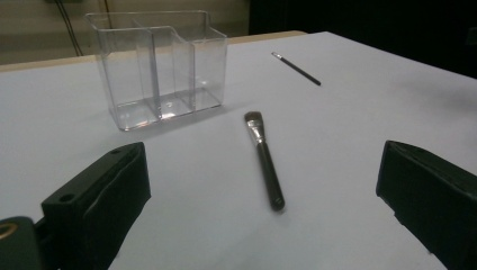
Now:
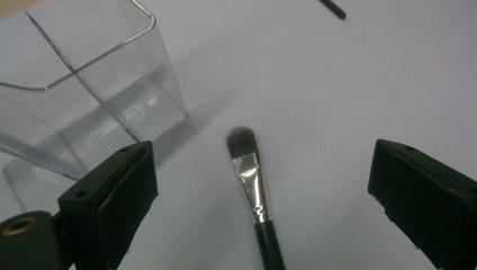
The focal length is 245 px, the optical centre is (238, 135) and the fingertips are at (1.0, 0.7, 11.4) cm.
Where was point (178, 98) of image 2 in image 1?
[219, 97]
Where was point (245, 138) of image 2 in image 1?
[256, 115]
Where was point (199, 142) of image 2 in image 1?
[227, 116]
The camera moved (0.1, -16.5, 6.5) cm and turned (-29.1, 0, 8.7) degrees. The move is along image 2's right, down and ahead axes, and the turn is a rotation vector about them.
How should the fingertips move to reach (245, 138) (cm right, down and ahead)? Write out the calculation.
Same point in image 1: (256, 115)
Lens distortion: small
With the camera's turn undone = (256, 115) rotated by (29.1, 0, -8.7) degrees = (245, -32)
Parallax in y = -32 − 138 = -170 px
Pixels from centre = -32 − 135 = -167 px
Depth = (focal length × move down − pixels from centre × move ahead) / parallax = (245 × (-16.5) − (-167) × 6.5) / (-170) = (-4042.5 − (-1085.5)) / (-170) = -2957 / (-170) = 17.4 cm
Right of the camera = (x − centre x) × depth / focal length = (245 − 238) × 17.4 / 245 = 0.5 cm
Down from the camera = (y − centre y) × depth / focal length = (138 − 135) × 17.4 / 245 = 0.2 cm
Offset = (right, down, depth) − fingertips = (0.5, 0.2, 17.4) − (1.0, 0.7, 11.4) = (-0.5, -0.5, 6.0) cm
Would the fingertips close on that exact spot? no
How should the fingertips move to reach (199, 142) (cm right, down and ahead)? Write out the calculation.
Same point in image 1: (227, 116)
Lens distortion: small
With the camera's turn undone = (227, 116) rotated by (29.1, 0, -8.7) degrees = (211, -24)
Parallax in y = -24 − 142 = -166 px
Pixels from centre = -24 − 135 = -159 px
Depth = (focal length × move down − pixels from centre × move ahead) / parallax = (245 × (-16.5) − (-159) × 6.5) / (-166) = (-4042.5 − (-1033.5)) / (-166) = -3009 / (-166) = 18.1 cm
Right of the camera = (x − centre x) × depth / focal length = (199 − 238) × 18.1 / 245 = -2.9 cm
Down from the camera = (y − centre y) × depth / focal length = (142 − 135) × 18.1 / 245 = 0.5 cm
Offset = (right, down, depth) − fingertips = (-2.9, 0.5, 18.1) − (1.0, 0.7, 11.4) = (-3.9, -0.2, 6.7) cm
Would the fingertips close on that exact spot? no
